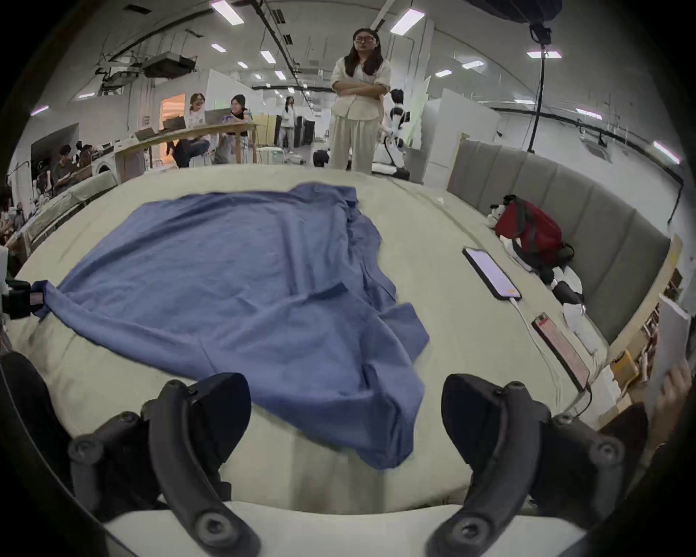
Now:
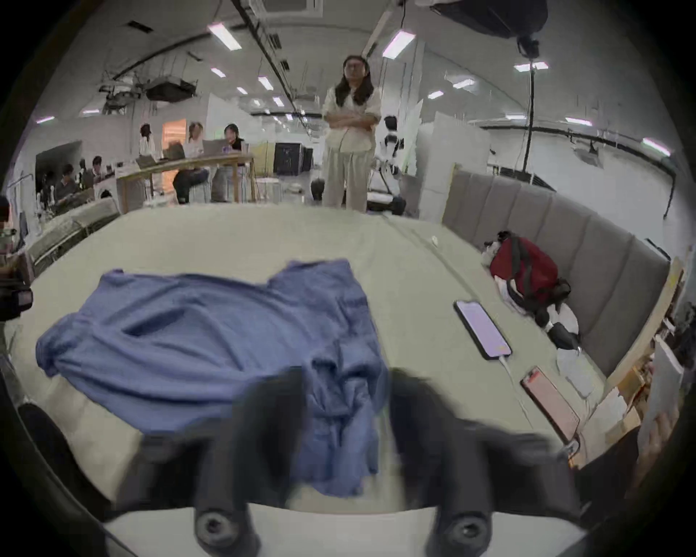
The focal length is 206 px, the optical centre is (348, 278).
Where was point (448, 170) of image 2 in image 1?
[455, 143]
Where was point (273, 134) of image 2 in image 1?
[274, 107]
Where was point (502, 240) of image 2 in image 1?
[508, 203]
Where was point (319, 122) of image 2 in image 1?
[322, 96]
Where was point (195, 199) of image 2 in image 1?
[196, 165]
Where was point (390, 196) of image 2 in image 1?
[394, 167]
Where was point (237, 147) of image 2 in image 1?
[240, 116]
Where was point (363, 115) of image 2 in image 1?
[372, 84]
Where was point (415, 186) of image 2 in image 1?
[420, 159]
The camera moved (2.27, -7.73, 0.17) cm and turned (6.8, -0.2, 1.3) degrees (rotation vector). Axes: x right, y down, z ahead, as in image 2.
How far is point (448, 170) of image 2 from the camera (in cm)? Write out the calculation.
Same point in image 1: (455, 143)
Lens distortion: too large to triangulate
Depth ~ 256.0 cm
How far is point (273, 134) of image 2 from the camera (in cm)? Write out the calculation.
Same point in image 1: (274, 107)
Lens distortion: too large to triangulate
Depth ~ 608.4 cm
